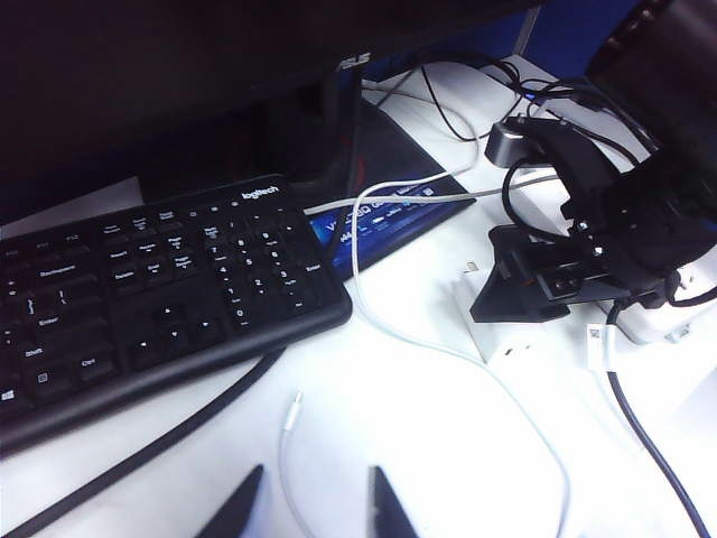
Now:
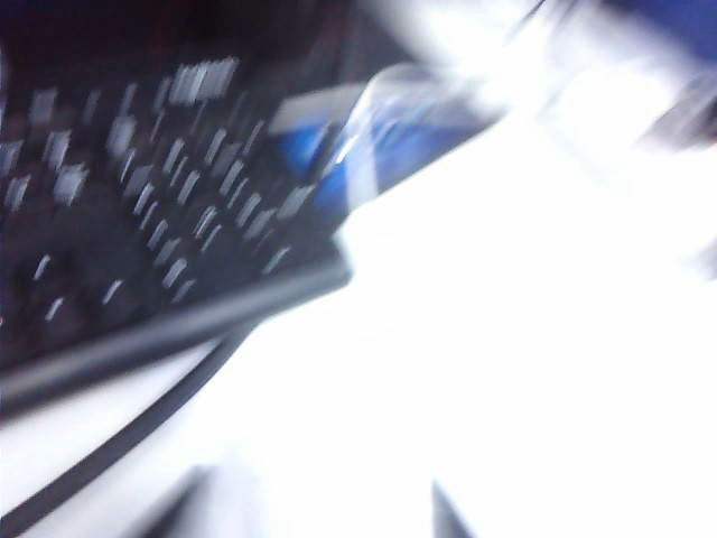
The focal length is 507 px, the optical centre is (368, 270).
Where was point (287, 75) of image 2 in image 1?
[309, 193]
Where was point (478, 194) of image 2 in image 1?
[439, 264]
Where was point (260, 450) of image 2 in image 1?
[286, 419]
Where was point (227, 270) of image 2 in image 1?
[268, 314]
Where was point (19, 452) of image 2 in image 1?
[151, 417]
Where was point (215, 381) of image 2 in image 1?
[260, 381]
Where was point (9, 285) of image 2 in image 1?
[149, 324]
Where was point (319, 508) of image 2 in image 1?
[320, 453]
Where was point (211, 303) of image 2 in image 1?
[258, 333]
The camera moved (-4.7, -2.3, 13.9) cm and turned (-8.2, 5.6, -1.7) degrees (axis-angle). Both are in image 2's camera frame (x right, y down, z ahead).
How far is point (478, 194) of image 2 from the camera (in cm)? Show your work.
Same point in image 1: (439, 264)
Lens distortion: small
With the camera's turn undone = (439, 264) rotated by (8.2, -5.6, 1.7) degrees = (391, 193)
Disparity in x = 391 - 478 = -87 px
Pixels from centre = 391 - 368 = 23 px
Depth = (focal length · move right - pixels from centre · move ahead) / disparity = (507 · (-4.7) - 23 · 13.9) / (-87) = (-2382.9 - 319.7) / (-87) = -2702.6 / (-87) = 31.1 cm
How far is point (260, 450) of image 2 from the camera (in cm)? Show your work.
Same point in image 1: (286, 419)
Lens distortion: small
With the camera's turn undone = (286, 419) rotated by (8.2, -5.6, 1.7) degrees = (234, 342)
Disparity in y = 342 - 450 = -108 px
Pixels from centre = 342 - 270 = 72 px
Depth = (focal length · move down - pixels from centre · move ahead) / disparity = (507 · (-2.3) - 72 · 13.9) / (-108) = (-1166.1 - 1000.8) / (-108) = -2166.9 / (-108) = 20.1 cm
